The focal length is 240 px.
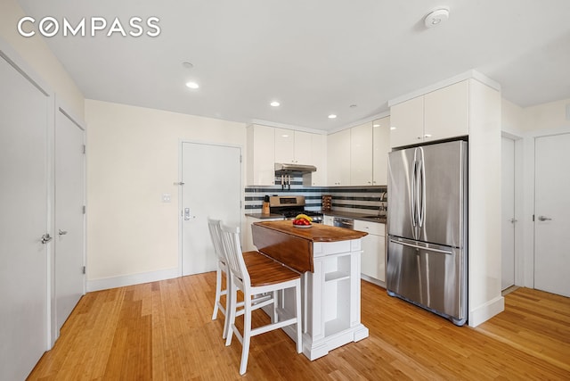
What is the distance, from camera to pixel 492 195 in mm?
2600

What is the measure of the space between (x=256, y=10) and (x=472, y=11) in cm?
140

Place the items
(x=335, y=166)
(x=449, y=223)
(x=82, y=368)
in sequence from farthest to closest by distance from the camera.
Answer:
1. (x=335, y=166)
2. (x=449, y=223)
3. (x=82, y=368)

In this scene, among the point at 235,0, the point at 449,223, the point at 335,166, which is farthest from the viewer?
the point at 335,166

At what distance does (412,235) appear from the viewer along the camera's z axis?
2.69 metres

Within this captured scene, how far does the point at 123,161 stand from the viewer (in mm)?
3322

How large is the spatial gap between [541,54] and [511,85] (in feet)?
2.19

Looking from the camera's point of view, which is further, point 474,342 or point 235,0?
point 474,342

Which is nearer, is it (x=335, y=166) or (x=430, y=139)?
(x=430, y=139)

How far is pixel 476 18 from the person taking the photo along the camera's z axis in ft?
5.38

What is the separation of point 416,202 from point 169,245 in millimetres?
3365

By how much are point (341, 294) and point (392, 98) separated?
238cm

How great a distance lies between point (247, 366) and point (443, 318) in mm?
2039

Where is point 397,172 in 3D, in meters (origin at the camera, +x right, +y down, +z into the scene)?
(1.34, -0.21, 2.88)

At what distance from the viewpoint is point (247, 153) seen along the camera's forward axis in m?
4.22

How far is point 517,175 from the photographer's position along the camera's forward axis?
339 cm

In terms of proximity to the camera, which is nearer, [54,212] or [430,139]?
[54,212]

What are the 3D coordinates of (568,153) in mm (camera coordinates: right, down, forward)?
(3548, -468, 3031)

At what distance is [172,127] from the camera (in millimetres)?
3648

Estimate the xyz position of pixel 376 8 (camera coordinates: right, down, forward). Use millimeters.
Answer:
(586, -1167, 1557)

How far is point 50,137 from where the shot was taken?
2029 mm

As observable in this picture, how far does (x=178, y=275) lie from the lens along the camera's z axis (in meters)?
3.66

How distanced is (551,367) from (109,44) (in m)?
4.25
